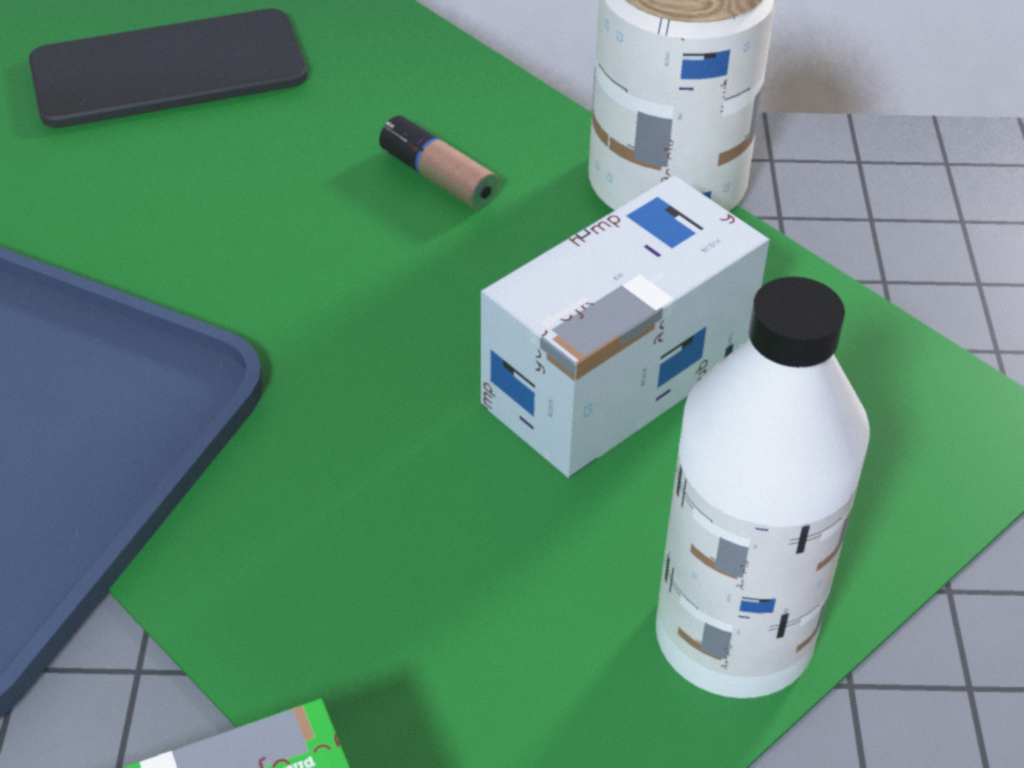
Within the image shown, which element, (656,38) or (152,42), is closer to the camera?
(656,38)

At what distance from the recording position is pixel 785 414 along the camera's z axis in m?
0.538

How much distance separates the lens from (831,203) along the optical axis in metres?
0.853

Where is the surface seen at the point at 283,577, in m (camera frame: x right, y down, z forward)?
(-0.096, 0.082, 0.677)

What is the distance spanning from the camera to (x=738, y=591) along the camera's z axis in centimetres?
59.0

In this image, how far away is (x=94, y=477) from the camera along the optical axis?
2.328 feet

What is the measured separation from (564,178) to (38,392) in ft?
0.971

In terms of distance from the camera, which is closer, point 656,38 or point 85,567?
point 85,567

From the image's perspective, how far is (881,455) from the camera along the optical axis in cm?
72.8

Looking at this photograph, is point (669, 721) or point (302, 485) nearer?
point (669, 721)

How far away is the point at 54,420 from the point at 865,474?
0.368 metres

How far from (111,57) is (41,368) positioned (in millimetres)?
241

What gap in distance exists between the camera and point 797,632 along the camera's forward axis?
615mm

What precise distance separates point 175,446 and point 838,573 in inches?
11.71

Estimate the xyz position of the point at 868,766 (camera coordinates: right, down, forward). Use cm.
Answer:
(13.8, 14.8, 62.2)

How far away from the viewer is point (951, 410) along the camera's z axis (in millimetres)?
748

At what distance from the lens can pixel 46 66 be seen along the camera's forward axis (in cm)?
90.9
